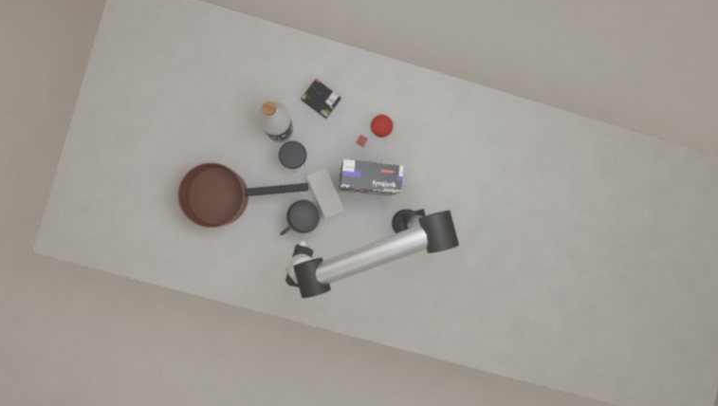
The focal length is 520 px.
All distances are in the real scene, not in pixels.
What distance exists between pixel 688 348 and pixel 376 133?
111.9cm

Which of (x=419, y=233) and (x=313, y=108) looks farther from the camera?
(x=313, y=108)

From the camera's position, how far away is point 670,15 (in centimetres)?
220.4

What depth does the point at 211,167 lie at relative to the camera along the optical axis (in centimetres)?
143.6

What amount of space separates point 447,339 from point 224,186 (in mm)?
762

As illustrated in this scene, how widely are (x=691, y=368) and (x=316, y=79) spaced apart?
1383 mm

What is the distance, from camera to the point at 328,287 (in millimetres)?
1040

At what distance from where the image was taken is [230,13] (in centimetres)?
146.7

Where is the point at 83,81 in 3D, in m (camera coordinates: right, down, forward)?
(-0.750, -0.332, 1.436)

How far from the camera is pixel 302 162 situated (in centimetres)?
136.3

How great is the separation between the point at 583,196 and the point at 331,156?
29.26 inches

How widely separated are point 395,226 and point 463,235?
8.15 inches

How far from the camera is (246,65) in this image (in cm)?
146.7

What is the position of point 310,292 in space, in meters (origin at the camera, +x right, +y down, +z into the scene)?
(-0.095, 0.175, 1.023)

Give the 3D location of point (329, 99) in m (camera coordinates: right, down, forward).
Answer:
(-0.081, -0.287, 1.453)

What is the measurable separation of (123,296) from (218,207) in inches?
33.70

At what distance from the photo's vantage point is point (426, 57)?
2.13 meters

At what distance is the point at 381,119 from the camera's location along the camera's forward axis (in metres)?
1.43

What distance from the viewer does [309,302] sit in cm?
146.6
